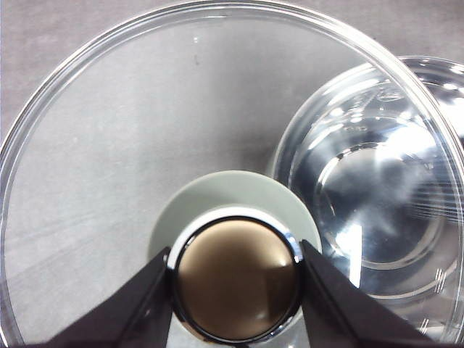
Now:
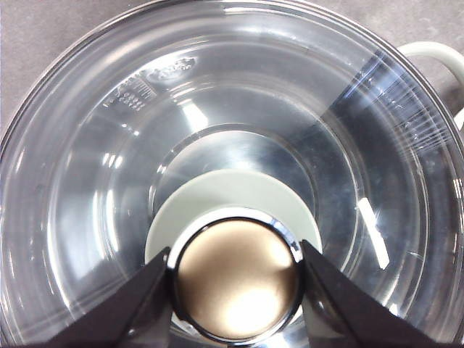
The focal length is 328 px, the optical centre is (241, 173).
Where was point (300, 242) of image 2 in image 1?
moved
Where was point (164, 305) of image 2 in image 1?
on the gripper
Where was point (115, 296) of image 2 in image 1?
on the gripper
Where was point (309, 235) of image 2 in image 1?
moved
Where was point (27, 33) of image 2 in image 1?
[268, 51]
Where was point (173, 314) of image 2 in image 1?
on the gripper
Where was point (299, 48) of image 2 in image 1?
out of view
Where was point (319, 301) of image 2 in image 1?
on the gripper
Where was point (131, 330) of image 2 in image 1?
on the gripper
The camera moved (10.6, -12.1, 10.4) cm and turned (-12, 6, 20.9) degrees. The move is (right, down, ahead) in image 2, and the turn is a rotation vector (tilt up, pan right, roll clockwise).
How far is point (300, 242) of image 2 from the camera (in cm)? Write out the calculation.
Same point in image 1: it moved, so can't triangulate
Depth ≈ 12.3 cm
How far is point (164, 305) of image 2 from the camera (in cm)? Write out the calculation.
Same point in image 1: it moves with the camera, so can't triangulate
Depth ≈ 9.7 cm
